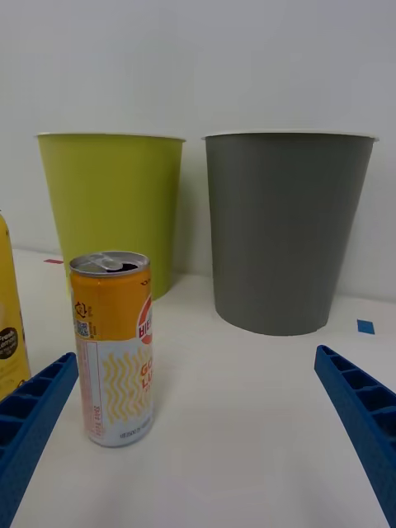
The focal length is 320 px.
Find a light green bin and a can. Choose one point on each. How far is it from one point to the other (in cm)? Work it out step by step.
Light green bin: pixel (111, 207), depth ≈ 40.5 cm
Can: pixel (111, 346), depth ≈ 20.4 cm
Difference in the image plane ≈ 13.5 cm
Depth difference = 40.5 - 20.4 = 20.1 cm
Straight-line distance = √(difference in the image plane² + depth difference²) = √(13.5² + 20.1²) = 24.2 cm
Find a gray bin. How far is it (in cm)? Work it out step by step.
Position in the image: (285, 232)
Opposite edges: (290, 132), (290, 335)
Size in pixels = 335 - 132 = 203 px
Actual size ≈ 23.0 cm
Depth = focal length × actual size / size in pixels = 320 × 23.0 / 203 = 36.3 cm
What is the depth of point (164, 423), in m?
0.256
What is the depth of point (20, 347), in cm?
21.9
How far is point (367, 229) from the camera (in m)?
0.491
